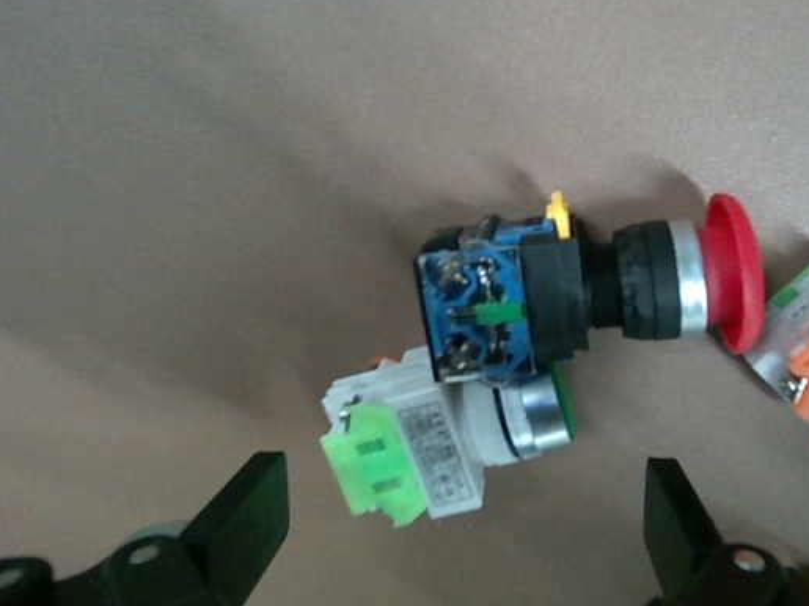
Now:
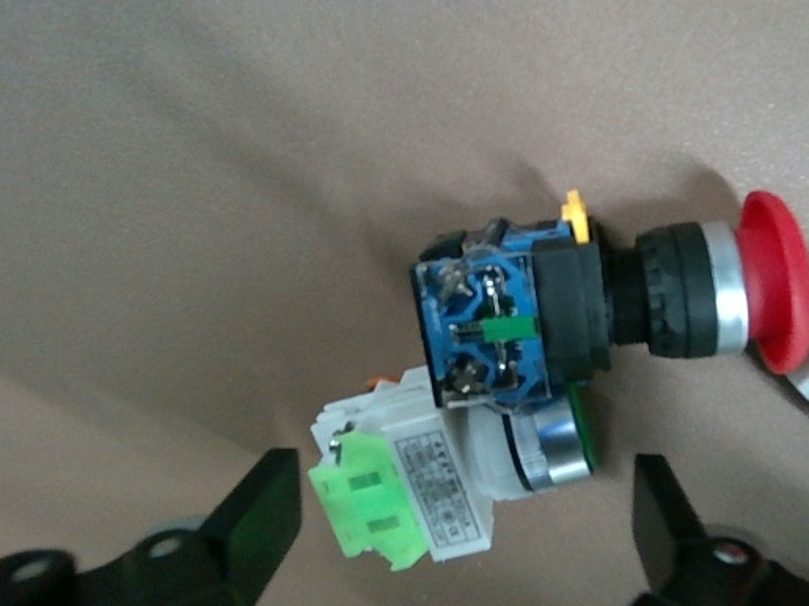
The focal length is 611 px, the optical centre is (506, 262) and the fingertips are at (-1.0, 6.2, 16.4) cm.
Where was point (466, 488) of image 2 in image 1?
[460, 453]
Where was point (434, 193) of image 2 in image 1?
[433, 192]
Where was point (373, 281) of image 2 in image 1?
[378, 269]
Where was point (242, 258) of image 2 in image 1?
[258, 247]
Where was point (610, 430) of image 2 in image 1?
[588, 404]
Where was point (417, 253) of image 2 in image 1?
[418, 245]
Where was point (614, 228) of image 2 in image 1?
[594, 224]
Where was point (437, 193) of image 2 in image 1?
[436, 192]
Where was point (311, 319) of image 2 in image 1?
[321, 303]
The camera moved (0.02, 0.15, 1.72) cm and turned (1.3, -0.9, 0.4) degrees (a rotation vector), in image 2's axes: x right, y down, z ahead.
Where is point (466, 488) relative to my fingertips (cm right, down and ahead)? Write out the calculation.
Same point in image 1: (460, 453)
Lens distortion: small
With the camera's turn undone = (460, 453) rotated by (-1.3, 0.9, -0.4) degrees = (471, 468)
Shift in y = 468 - 488 = -20 px
Pixels from centre = 468 - 262 = 206 px
Depth = (focal length × move down - pixels from centre × move ahead) / shift = (611 × 0.15 - 206 × 1.72) / (-20) = (91.65 - 354.32) / (-20) = -262.67 / (-20) = 13.1 cm
Right of the camera = (x - centre x) × depth / focal length = (466 - 506) × 13.1 / 611 = -0.9 cm
Down from the camera = (y - centre y) × depth / focal length = (488 - 262) × 13.1 / 611 = 4.8 cm
Offset = (right, down, depth) - fingertips = (-0.9, 4.8, 13.1) - (-1.0, 6.2, 16.4) = (0.1, -1.4, -3.3) cm
Would closing now pinch that exact spot? maybe
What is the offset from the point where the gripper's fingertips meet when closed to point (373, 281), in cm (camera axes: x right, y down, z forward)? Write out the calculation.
Same point in image 1: (378, 269)
Lens distortion: small
With the camera's turn undone = (378, 269) rotated by (-1.3, 0.9, -0.4) degrees = (388, 284)
Shift in x = 388 - 373 = 15 px
Pixels from centre = 388 - 506 = -118 px
Depth = (focal length × move right - pixels from centre × move ahead) / shift = (611 × 0.02 - (-118) × 1.72) / 15 = (12.22 - (-202.96)) / 15 = 215.18 / 15 = 14.3 cm
Right of the camera = (x - centre x) × depth / focal length = (373 - 506) × 14.3 / 611 = -3.1 cm
Down from the camera = (y - centre y) × depth / focal length = (281 - 262) × 14.3 / 611 = 0.4 cm
Offset = (right, down, depth) - fingertips = (-3.1, 0.4, 14.3) - (-1.0, 6.2, 16.4) = (-2.1, -5.8, -2.1) cm
Would closing now pinch that exact spot? no
